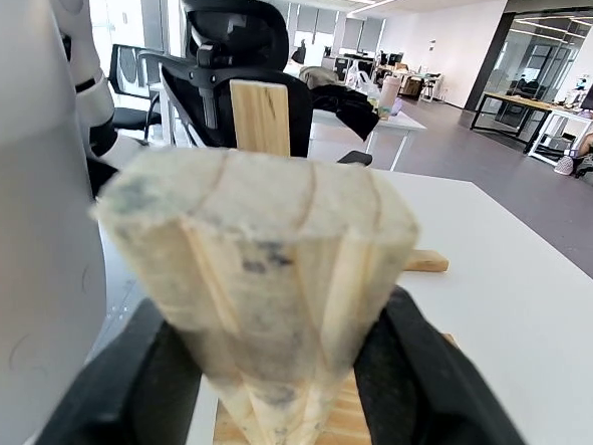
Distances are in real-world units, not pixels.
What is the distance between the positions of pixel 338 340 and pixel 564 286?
0.532 m

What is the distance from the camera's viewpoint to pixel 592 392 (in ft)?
0.965

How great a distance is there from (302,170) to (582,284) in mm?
574

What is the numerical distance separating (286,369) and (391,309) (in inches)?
1.14

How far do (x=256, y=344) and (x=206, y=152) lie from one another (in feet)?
0.139

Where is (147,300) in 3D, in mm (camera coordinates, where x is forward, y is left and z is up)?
(66, 33, -18)

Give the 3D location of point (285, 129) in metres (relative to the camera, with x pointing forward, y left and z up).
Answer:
(0.133, 0.005, 0.040)

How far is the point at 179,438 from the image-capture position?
63mm

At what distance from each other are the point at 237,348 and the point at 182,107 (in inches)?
35.40

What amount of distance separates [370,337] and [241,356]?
0.101 ft

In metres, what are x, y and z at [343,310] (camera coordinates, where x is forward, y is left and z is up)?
(0.062, -0.010, -0.018)

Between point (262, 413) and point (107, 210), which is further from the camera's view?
point (262, 413)

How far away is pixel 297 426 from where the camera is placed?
9.7cm

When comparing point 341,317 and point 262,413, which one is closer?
point 341,317

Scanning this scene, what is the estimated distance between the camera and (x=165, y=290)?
58 millimetres

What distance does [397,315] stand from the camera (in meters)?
0.066

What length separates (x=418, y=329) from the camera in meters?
0.063

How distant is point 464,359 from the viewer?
0.060 m

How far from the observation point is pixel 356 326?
0.066 m

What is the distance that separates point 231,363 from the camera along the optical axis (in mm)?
70

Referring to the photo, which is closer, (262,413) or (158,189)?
(158,189)
